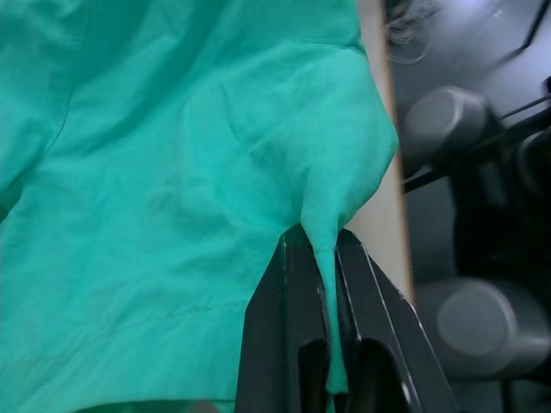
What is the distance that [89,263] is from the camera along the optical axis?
14.0 centimetres

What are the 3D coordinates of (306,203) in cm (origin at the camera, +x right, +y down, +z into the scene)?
(0.8, 0.0, 8.1)

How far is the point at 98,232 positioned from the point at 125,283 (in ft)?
0.12

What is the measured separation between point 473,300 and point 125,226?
32.2 centimetres

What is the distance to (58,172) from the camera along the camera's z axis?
0.545 ft

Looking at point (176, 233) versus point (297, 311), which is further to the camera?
point (176, 233)

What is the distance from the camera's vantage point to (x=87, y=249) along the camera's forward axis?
145 mm

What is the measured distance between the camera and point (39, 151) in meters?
0.17

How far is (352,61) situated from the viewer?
119 mm

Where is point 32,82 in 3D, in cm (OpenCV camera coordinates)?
(-12.4, -6.3, 17.2)

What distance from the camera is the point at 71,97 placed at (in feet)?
0.58

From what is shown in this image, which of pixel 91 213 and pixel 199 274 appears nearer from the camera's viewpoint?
pixel 199 274

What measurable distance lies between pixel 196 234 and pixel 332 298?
0.218 ft

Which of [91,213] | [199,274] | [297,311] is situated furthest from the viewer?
[91,213]

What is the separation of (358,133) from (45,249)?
14.2 centimetres

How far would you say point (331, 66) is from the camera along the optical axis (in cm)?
12.0

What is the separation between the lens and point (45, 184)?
164mm

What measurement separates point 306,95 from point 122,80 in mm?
107

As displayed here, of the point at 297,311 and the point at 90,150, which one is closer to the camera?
the point at 297,311

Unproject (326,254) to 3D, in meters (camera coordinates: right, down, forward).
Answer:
(0.011, 0.010, 0.071)

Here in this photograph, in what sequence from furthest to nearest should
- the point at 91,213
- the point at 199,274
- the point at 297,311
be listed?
the point at 91,213
the point at 199,274
the point at 297,311

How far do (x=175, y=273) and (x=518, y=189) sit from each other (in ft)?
1.14

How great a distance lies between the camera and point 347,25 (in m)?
0.14
